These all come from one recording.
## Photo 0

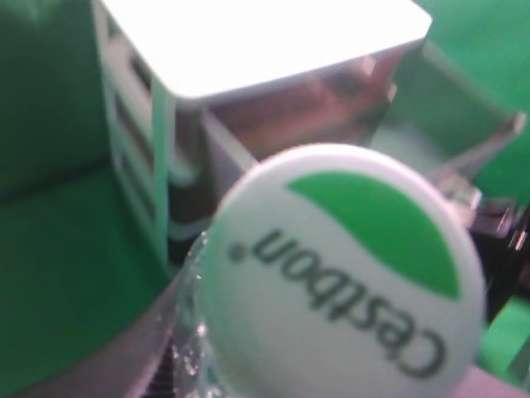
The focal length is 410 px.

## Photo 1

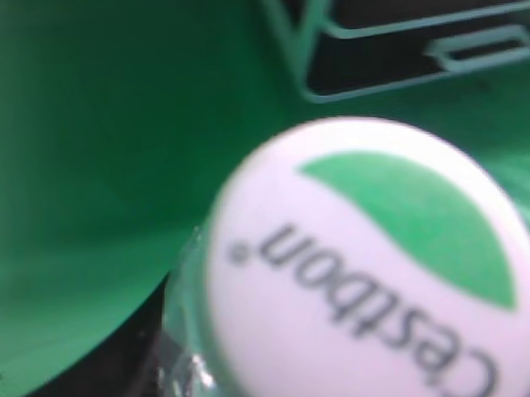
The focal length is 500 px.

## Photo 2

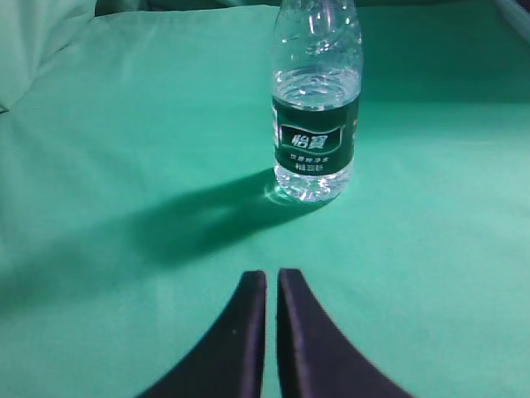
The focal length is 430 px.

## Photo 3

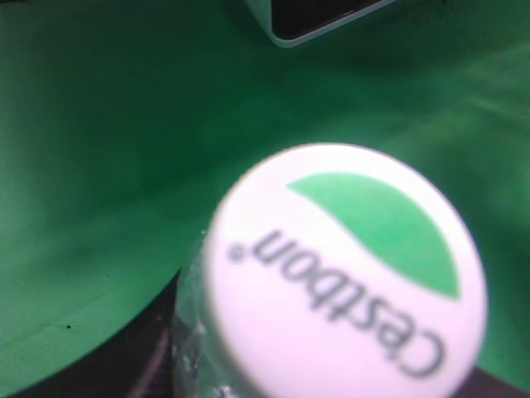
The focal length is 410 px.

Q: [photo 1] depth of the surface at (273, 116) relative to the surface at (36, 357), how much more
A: 11 cm
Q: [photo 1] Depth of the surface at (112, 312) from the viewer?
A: 40 cm
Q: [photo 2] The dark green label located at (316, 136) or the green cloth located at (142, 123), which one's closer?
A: The dark green label
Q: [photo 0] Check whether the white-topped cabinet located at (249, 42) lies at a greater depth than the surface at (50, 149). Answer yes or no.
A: No
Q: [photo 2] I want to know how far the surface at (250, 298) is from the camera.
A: 10 cm
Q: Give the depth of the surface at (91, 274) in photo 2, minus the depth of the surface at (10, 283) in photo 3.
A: -8 cm
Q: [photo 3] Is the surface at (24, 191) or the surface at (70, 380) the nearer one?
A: The surface at (70, 380)
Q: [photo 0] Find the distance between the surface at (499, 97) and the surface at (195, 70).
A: 53 cm
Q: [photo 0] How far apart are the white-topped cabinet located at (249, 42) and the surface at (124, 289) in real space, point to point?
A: 35 cm
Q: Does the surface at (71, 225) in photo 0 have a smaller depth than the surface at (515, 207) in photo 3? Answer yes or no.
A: No
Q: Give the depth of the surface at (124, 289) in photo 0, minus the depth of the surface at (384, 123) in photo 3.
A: 12 cm
